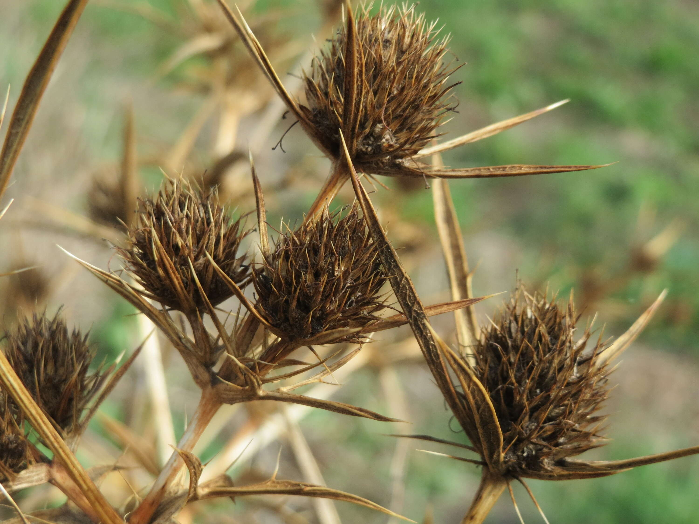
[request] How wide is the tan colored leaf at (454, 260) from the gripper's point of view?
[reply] 0.002 metres.
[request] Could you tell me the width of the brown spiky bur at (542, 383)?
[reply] 0.012 metres.
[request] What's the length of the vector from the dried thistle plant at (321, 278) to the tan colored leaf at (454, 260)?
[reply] 0.021 metres.
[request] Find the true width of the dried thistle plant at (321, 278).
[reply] 0.011 metres.
